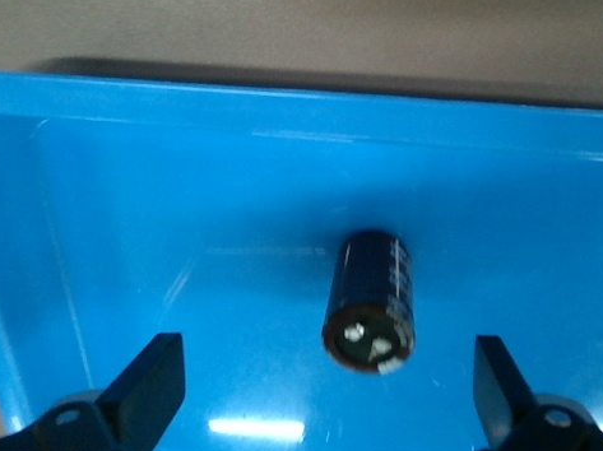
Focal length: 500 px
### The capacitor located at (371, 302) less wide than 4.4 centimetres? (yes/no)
Yes

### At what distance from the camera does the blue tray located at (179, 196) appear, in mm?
Depth: 195 millimetres.

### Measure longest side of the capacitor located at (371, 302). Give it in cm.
Best guess, 5 centimetres.

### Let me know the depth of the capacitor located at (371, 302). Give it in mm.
Estimated at 157 millimetres.

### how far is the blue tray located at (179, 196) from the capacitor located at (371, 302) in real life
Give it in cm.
Just about 9 centimetres.

